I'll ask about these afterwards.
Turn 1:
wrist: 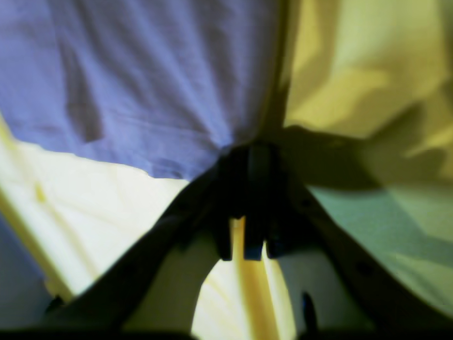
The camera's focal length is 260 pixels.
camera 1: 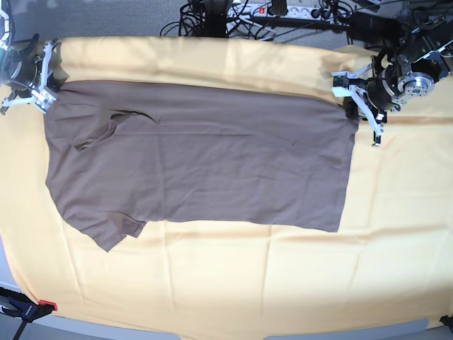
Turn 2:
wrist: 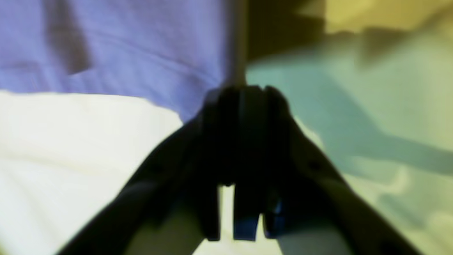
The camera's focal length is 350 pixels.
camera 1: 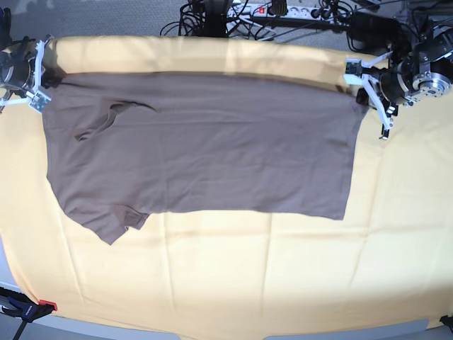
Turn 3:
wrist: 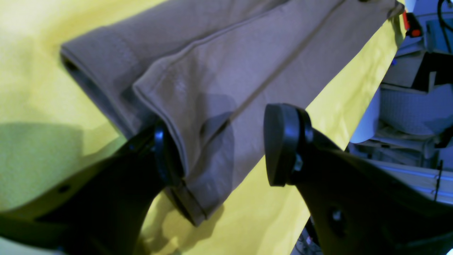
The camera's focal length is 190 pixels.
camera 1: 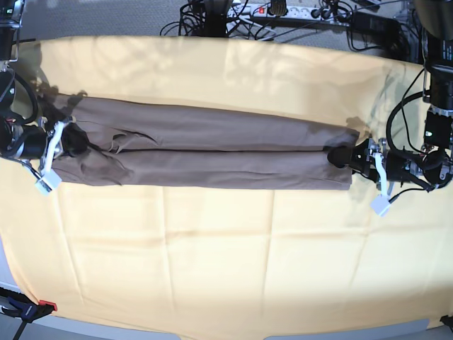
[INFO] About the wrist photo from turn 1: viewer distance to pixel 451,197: 0.099 m
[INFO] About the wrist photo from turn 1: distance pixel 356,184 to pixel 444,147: 0.038 m
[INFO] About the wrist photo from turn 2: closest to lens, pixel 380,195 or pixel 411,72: Pixel 411,72
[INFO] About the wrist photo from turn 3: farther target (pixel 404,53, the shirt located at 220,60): Pixel 404,53
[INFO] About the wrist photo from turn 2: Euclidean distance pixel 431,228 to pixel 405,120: 0.067 m
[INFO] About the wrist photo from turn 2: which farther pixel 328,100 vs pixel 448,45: Pixel 328,100
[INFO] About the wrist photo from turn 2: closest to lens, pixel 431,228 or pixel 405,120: Pixel 405,120
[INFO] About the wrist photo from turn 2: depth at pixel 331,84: 0.157 m
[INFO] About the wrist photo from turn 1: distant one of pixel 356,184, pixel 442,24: Pixel 356,184
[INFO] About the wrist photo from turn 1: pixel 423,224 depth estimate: 0.111 m
